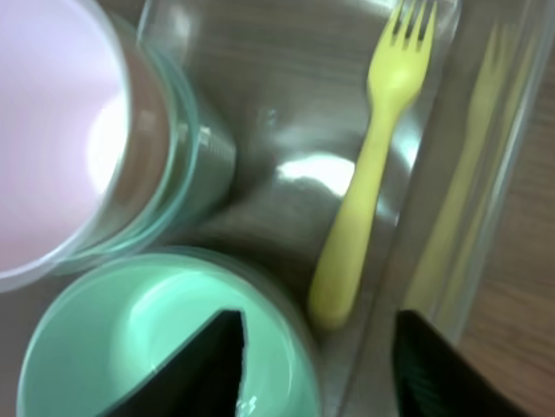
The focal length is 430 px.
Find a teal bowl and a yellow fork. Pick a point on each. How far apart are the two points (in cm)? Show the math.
Teal bowl: pixel (136, 306), depth ≈ 20.5 cm
Yellow fork: pixel (401, 53), depth ≈ 20.1 cm
Difference in the image plane ≈ 17.3 cm
Depth difference = 20.5 − 20.1 = 0.4 cm
Total distance = √(difference in the image plane² + depth difference²) = √(17.3² + 0.4²) = 17.3 cm
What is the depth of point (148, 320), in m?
0.210
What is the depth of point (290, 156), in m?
0.221
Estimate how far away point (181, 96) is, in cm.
13.5
